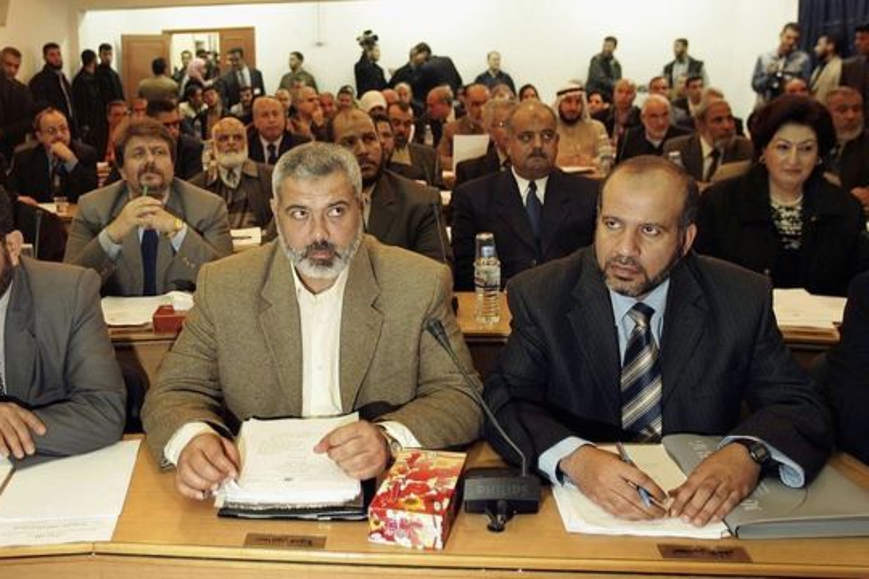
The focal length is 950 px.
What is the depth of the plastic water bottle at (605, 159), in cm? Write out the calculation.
Edges: (608, 141), (605, 177)
True span across the view: about 27.8 cm
Apparent span = sqrt((608 - 605)^2 + (177 - 141)^2) = 36 px
Depth = focal length * true span / apparent span = 950 * 27.8 / 36 = 733.6 cm
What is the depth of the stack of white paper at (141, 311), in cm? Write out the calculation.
Edges: (102, 312), (192, 305)
True span across the view: about 32.4 cm
Apparent span = sqrt((192 - 102)^2 + (312 - 305)^2) = 90 px
Depth = focal length * true span / apparent span = 950 * 32.4 / 90 = 342.0 cm
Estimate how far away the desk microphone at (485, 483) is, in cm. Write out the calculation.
Edges: (426, 322), (536, 513)
True span across the view: about 41.1 cm
Apparent span = sqrt((536 - 426)^2 + (513 - 322)^2) = 220 px
Depth = focal length * true span / apparent span = 950 * 41.1 / 220 = 177.5 cm
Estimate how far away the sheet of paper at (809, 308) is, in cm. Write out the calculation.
Edges: (773, 306), (844, 310)
True span across the view: about 23.6 cm
Apparent span = sqrt((844 - 773)^2 + (310 - 306)^2) = 71 px
Depth = focal length * true span / apparent span = 950 * 23.6 / 71 = 315.8 cm
